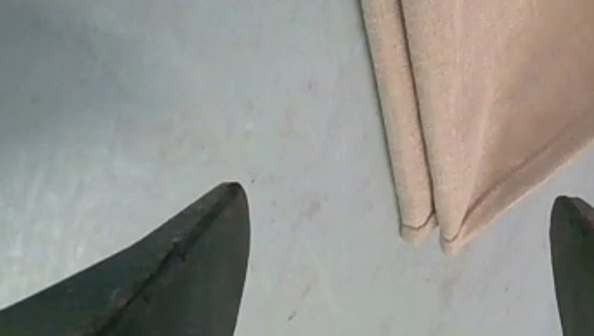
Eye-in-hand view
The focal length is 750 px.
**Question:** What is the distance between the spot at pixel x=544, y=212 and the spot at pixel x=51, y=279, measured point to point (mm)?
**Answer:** 261 mm

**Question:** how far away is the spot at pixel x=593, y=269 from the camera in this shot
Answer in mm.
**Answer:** 111 mm

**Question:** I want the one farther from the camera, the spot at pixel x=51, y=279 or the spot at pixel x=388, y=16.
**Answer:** the spot at pixel x=388, y=16

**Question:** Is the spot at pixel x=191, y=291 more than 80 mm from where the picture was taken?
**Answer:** yes

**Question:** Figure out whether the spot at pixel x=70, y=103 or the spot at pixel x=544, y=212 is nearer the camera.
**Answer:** the spot at pixel x=70, y=103

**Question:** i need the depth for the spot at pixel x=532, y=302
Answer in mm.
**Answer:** 398 mm

